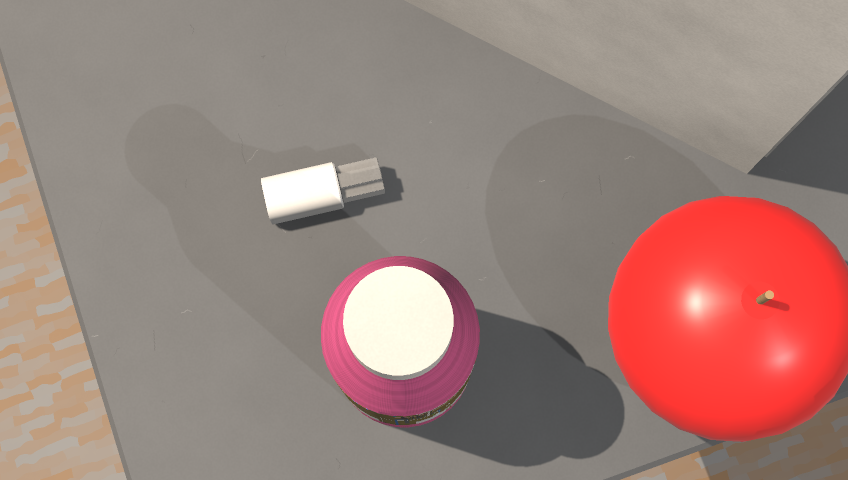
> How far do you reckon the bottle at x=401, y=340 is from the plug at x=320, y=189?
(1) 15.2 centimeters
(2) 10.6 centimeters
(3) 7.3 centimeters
2
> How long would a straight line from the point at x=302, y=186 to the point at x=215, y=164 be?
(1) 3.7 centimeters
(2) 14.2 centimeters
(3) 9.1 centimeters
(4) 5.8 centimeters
1
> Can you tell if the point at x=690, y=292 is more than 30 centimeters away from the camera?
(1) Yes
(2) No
1
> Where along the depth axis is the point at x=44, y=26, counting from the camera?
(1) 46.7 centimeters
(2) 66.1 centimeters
1
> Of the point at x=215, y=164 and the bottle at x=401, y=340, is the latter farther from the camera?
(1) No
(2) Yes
1
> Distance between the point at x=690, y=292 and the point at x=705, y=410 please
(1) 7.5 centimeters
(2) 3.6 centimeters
2
